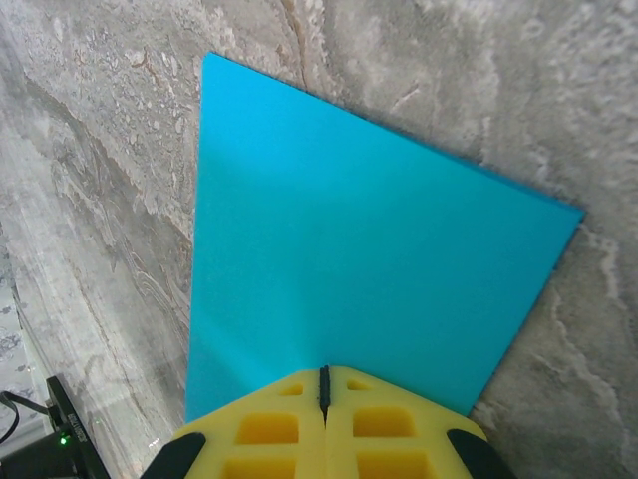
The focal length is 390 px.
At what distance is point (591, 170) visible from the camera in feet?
0.16

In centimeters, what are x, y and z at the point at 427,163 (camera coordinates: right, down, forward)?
(1.7, -1.3, 6.4)

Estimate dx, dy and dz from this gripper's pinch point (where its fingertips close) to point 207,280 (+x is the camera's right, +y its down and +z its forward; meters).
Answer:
(-0.037, -0.022, 0.032)

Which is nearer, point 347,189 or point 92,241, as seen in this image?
point 347,189

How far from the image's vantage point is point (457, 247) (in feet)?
0.21

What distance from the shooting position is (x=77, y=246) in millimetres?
246

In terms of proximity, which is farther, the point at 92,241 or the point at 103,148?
the point at 92,241

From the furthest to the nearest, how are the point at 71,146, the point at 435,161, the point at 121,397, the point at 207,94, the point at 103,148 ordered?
the point at 121,397 > the point at 71,146 > the point at 103,148 > the point at 207,94 > the point at 435,161

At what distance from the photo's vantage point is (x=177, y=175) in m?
0.13

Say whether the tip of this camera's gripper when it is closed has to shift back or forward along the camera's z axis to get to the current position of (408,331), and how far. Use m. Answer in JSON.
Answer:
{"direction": "back", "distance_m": 0.019}

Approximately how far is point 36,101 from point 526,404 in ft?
0.95

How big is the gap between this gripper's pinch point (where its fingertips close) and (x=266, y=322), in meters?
0.02

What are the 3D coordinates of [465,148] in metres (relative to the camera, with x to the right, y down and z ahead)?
(0.022, -0.014, 0.060)

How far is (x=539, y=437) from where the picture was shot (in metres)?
0.06

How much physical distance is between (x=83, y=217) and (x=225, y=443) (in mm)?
206

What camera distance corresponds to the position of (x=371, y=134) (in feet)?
0.23

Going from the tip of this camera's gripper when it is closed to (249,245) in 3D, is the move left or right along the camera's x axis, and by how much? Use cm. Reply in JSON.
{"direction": "left", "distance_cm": 2.0}

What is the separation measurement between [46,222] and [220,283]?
25.2 centimetres

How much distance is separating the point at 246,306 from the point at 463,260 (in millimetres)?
68

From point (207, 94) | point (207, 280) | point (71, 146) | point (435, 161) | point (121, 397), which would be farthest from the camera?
point (121, 397)

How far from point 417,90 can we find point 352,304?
0.04 meters

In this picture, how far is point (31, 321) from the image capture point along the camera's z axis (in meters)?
0.51

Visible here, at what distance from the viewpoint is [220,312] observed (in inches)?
4.86

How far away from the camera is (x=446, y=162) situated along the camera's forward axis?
61mm

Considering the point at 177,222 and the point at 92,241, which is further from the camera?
the point at 92,241

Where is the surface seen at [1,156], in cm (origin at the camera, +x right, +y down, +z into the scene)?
(-30.5, -8.0, 36.9)

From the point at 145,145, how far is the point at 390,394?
4.73 inches
